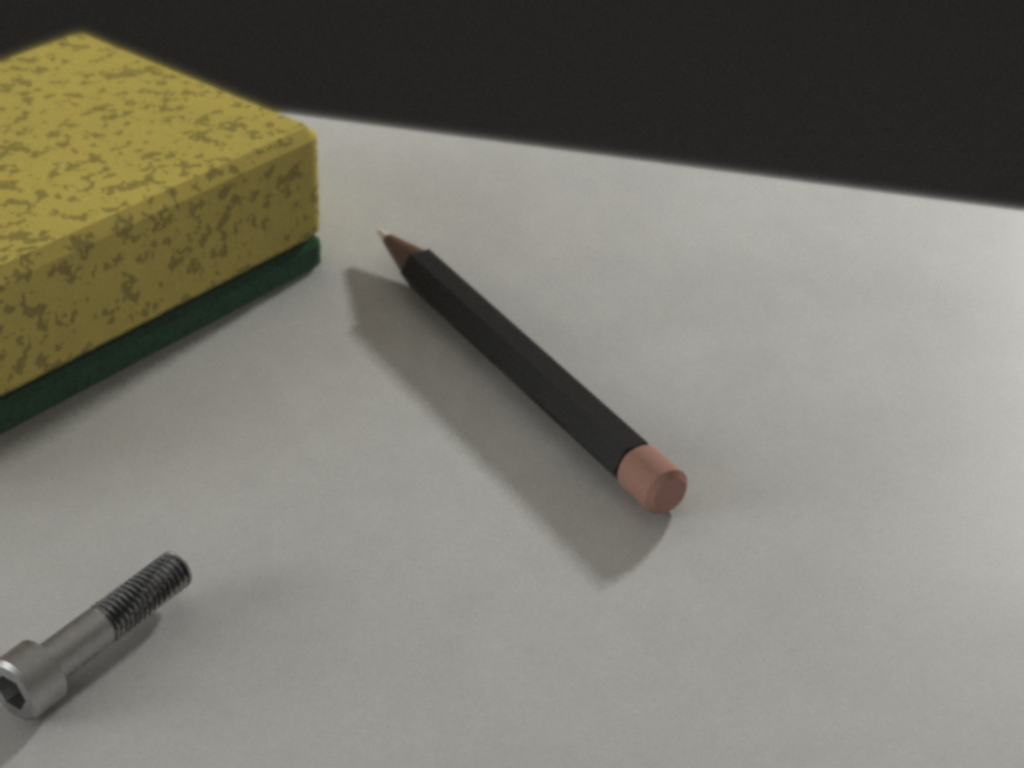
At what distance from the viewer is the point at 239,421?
301 mm

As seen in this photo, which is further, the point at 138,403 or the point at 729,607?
the point at 138,403

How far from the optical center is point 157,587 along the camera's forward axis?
0.840 feet

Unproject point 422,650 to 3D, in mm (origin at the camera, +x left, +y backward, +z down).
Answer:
(12, -256, 37)

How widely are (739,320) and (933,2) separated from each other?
271.6 centimetres

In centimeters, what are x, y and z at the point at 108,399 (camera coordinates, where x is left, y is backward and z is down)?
(6.7, -30.5, 0.3)

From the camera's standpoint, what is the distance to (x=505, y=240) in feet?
1.164

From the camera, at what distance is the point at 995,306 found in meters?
0.339

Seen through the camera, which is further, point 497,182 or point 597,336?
point 497,182

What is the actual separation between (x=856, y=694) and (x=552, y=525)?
0.179 feet

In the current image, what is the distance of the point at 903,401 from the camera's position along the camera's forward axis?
0.312 m

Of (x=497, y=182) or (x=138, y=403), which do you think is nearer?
(x=138, y=403)

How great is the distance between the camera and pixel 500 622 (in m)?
0.261

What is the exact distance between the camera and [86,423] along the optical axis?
0.983ft

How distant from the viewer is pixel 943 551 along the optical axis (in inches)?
10.95

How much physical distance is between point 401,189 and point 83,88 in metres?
0.067

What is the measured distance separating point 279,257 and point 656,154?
212.4 cm
